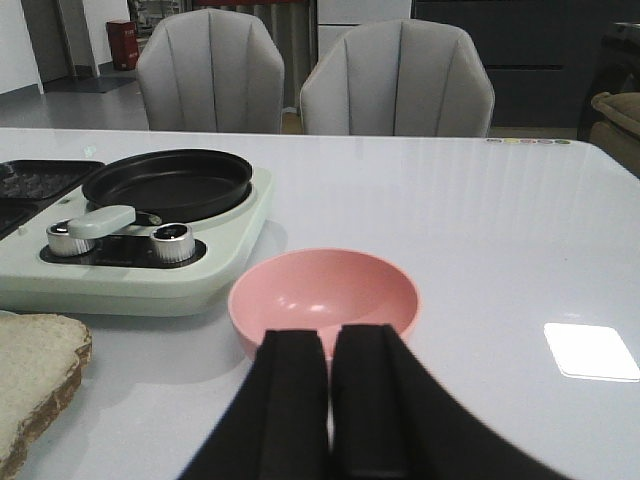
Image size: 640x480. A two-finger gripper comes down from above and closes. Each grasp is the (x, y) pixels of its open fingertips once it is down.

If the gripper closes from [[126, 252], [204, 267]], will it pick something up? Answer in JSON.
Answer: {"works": false, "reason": "slips"}

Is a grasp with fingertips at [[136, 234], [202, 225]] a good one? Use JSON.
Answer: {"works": false, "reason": "misses"}

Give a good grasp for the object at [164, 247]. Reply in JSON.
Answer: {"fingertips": [[137, 254], [207, 244]]}

